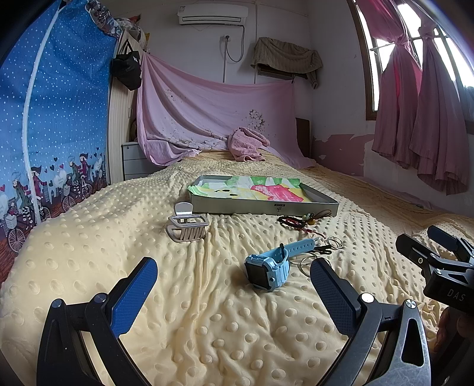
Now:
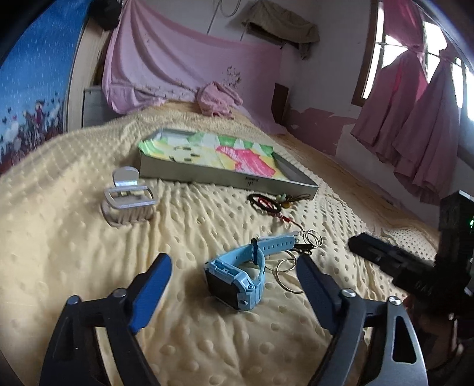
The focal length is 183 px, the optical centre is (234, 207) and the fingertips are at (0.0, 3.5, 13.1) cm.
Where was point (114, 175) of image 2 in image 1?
[175, 207]
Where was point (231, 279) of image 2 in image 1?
[261, 262]
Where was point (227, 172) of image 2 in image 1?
[259, 201]
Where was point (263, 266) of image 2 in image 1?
[286, 256]
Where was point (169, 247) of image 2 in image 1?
[219, 252]
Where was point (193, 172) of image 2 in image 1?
[233, 206]
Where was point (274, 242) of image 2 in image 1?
[298, 245]
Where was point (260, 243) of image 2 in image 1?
[286, 245]
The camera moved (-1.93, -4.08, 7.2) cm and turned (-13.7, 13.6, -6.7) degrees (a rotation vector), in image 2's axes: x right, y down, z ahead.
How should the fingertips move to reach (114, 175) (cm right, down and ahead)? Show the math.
Same point in image 1: (175, 207)
Lens distortion: too large to triangulate
Depth by eye ≈ 16.6 cm
Right of the camera ≈ -13.0 cm
Down from the camera ≈ -3.4 cm
From the fingertips = (right, down, depth) - fingertips = (-13.0, -3.4, 16.6) - (0.0, 3.5, 13.1) = (-13.0, -6.9, 3.5) cm
If I closed now, would that point be between the fingertips? no
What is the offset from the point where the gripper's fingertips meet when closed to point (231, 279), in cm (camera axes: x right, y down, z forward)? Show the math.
Same point in image 1: (261, 262)
Lens distortion: small
Without the rotation = (261, 262) rotated by (13.7, -13.6, 6.7) degrees = (213, 217)
Parallax in y = 217 - 279 = -62 px
Pixels from centre = 217 - 207 = 10 px
Depth = (focal length × move down - pixels from centre × move ahead) / parallax = (183 × (-4.08) - 10 × 7.2) / (-62) = (-746.64 - 72) / (-62) = -818.64 / (-62) = 13.2 cm
Right of the camera ≈ -0.2 cm
Down from the camera ≈ 5.6 cm
From the fingertips = (right, down, depth) - fingertips = (-0.2, 5.6, 13.2) - (0.0, 3.5, 13.1) = (-0.2, 2.1, 0.1) cm
If I closed now, would that point be between the fingertips? no
